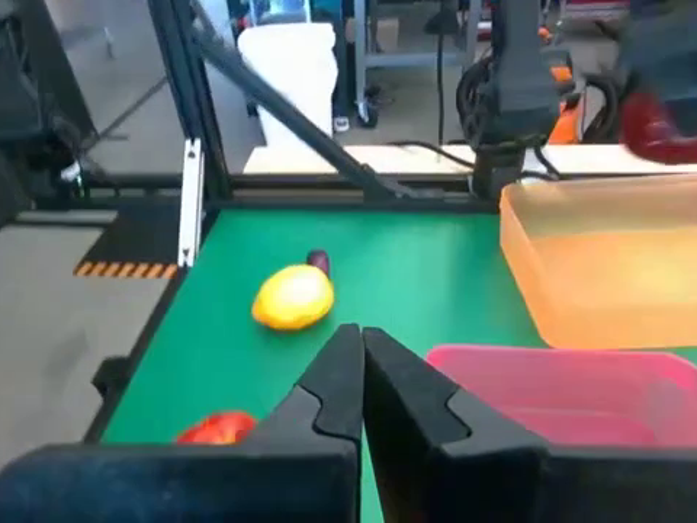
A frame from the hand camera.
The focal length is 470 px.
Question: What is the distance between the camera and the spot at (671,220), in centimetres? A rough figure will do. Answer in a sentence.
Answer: The depth of the spot at (671,220) is 55 centimetres.

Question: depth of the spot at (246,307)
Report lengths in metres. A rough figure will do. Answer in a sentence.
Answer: The distance between the lens and the spot at (246,307) is 0.48 metres.

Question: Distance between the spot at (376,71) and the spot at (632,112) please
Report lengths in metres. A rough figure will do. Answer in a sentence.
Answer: The estimated distance from the spot at (632,112) to the spot at (376,71) is 2.94 metres.

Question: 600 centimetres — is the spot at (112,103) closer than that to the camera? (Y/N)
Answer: Y

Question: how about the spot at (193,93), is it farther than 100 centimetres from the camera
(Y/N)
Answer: N

